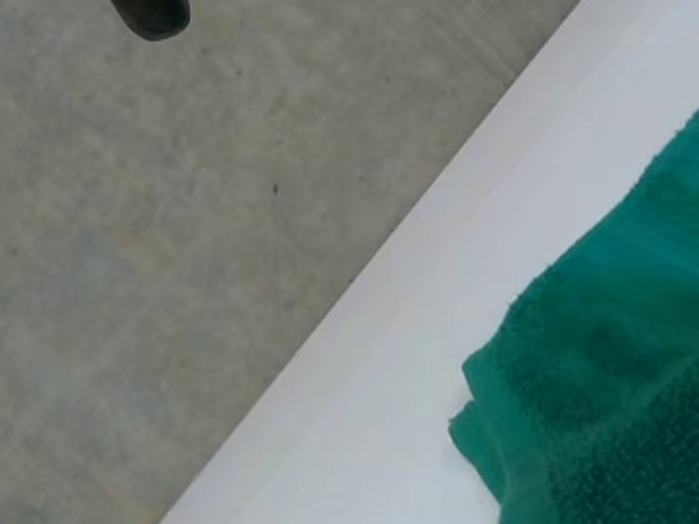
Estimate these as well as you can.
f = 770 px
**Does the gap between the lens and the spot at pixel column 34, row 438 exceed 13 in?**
yes

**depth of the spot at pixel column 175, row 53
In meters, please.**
Estimated at 0.612 m.

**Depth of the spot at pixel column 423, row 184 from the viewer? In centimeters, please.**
Its depth is about 65.8 cm.

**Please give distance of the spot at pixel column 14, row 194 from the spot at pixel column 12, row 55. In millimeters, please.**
Close to 103 mm.

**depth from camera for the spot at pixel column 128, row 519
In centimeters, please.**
Roughly 65.8 cm from the viewpoint.

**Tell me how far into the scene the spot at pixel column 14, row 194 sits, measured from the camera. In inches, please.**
Estimated at 24.0 in.

